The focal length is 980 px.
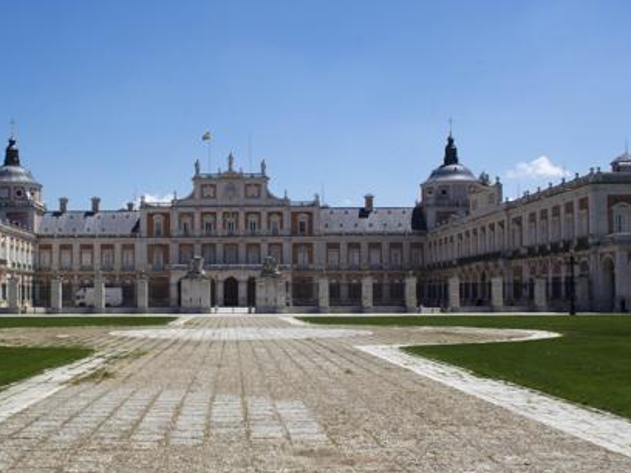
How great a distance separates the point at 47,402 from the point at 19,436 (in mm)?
2750

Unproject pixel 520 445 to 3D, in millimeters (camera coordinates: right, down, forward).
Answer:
(1974, 2031, 9810)

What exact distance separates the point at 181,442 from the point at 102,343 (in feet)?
53.0

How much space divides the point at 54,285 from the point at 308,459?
55857 mm

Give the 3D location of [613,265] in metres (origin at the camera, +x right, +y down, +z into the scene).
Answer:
(17.96, 1.71, 61.51)

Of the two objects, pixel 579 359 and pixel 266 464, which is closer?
pixel 266 464

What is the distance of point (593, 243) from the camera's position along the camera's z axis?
61154mm

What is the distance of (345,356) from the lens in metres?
21.2

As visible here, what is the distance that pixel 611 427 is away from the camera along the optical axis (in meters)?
10.9

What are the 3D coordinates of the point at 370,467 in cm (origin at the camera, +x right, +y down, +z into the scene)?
(47, 200, 862)

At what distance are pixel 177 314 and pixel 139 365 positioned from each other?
44.9m

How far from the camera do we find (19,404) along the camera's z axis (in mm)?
12281

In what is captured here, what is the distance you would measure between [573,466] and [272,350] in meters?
15.0

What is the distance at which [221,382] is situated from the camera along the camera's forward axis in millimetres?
15262

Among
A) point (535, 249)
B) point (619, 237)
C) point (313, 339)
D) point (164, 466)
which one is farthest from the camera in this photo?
point (535, 249)

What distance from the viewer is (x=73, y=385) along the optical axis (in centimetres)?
1457

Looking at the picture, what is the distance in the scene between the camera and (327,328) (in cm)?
3671

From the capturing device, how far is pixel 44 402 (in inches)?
493

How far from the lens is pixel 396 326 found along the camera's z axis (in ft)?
124

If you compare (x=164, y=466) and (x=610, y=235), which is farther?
(x=610, y=235)

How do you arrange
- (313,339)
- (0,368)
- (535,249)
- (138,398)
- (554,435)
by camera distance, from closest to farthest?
(554,435), (138,398), (0,368), (313,339), (535,249)

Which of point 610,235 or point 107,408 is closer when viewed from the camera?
point 107,408

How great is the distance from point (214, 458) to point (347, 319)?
132 ft
